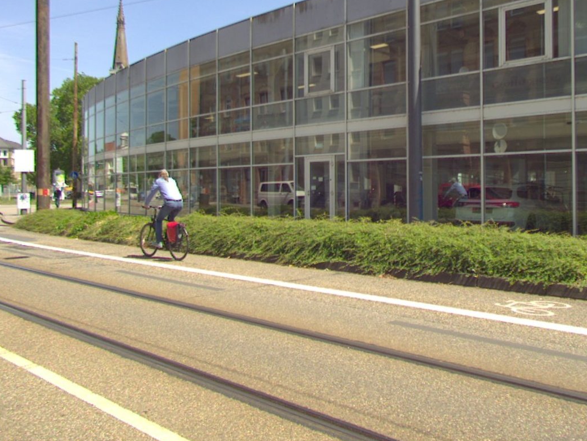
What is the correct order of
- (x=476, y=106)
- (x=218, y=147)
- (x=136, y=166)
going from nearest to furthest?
(x=476, y=106), (x=218, y=147), (x=136, y=166)

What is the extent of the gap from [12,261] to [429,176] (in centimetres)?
1042

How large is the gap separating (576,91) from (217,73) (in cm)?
1294

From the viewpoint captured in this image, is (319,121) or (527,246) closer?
(527,246)

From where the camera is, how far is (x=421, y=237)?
9.30 m

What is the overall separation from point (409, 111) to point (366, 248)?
555cm

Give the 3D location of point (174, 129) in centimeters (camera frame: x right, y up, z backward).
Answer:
(-536, 401, -2579)

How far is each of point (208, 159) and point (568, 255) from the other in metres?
17.8

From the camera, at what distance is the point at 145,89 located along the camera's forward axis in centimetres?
2555

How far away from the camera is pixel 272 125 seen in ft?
61.2

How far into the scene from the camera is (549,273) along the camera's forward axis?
756cm

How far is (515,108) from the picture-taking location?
1263 centimetres

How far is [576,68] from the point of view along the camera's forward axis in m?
11.6

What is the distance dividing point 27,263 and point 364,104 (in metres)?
9.27

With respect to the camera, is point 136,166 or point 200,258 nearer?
point 200,258

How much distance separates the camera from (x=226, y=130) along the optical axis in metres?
21.8

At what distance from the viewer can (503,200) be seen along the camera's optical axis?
13565mm

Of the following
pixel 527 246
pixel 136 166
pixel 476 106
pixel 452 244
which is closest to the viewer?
pixel 527 246

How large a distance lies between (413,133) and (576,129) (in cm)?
387

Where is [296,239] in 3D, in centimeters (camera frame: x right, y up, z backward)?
(6, -35, -1115)

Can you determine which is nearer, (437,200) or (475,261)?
(475,261)

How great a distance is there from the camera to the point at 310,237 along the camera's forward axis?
1092 centimetres

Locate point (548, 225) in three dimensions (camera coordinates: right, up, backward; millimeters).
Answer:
(6838, -121, -14738)
